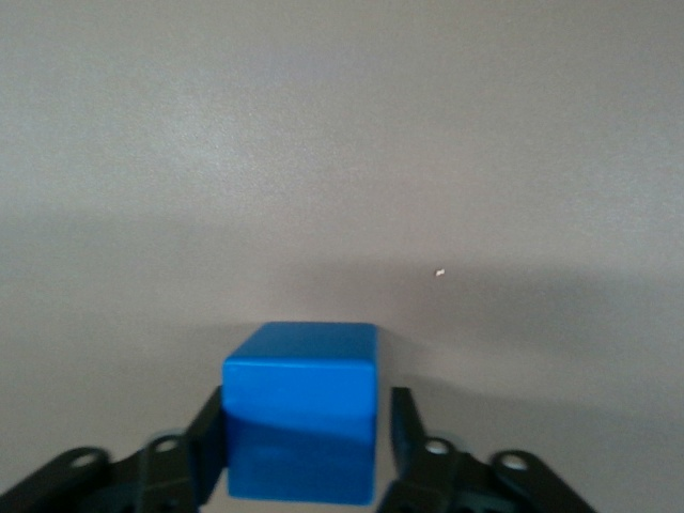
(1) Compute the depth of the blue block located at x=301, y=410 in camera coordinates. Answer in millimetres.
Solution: ~125 mm
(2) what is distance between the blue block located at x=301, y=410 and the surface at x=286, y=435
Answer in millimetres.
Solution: ~9 mm
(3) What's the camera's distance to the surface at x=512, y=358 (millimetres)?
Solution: ~171 mm
